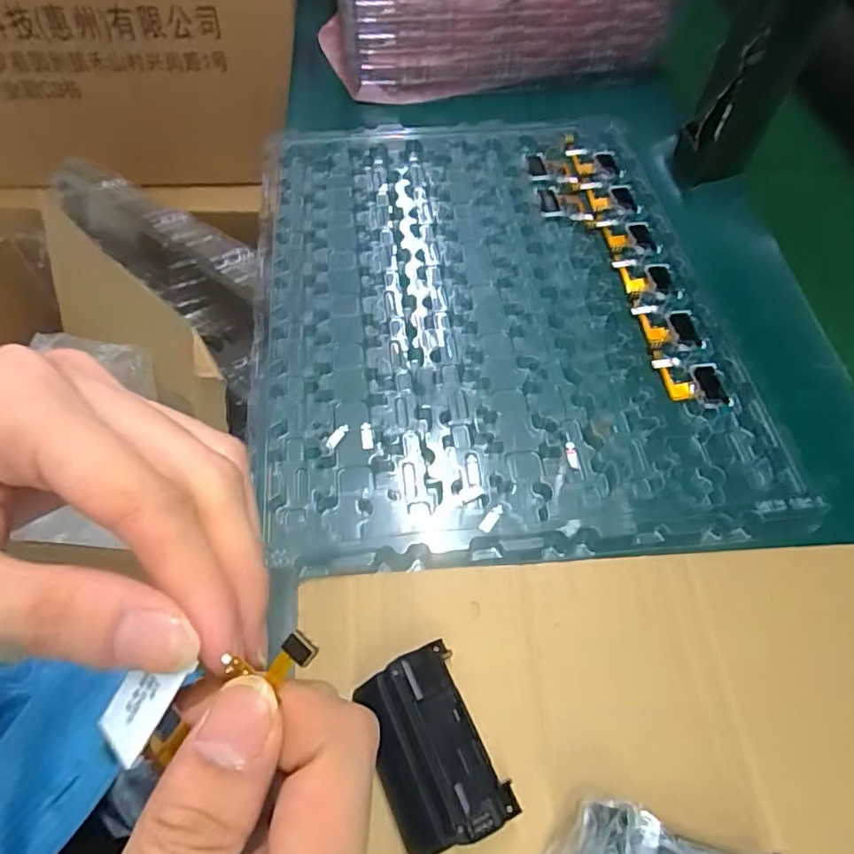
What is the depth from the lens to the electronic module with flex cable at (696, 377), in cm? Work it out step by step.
Edge pixels: (651, 368), (724, 381)
Real size parallel to the image plane ≈ 4.5 cm
Apparent size = √((724 − 651)² + (381 − 368)²) = 74 px
Focal length ≈ 590 px
Distance = focal length × real size ÷ apparent size = 590 × 4.5 ÷ 74 = 35.9 cm
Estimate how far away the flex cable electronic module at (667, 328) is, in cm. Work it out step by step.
Edge pixels: (632, 308), (702, 344)
Real size parallel to the image plane ≈ 5.2 cm
Apparent size = √((702 − 632)² + (344 − 308)²) = 79 px
Distance = focal length × real size ÷ apparent size = 590 × 5.2 ÷ 79 = 38.8 cm
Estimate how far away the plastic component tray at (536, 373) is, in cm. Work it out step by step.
Edge pixels: (257, 494), (822, 497)
Real size parallel to the image plane ≈ 38.1 cm
Apparent size = √((822 − 257)² + (497 − 494)²) = 565 px
Distance = focal length × real size ÷ apparent size = 590 × 38.1 ÷ 565 = 39.8 cm
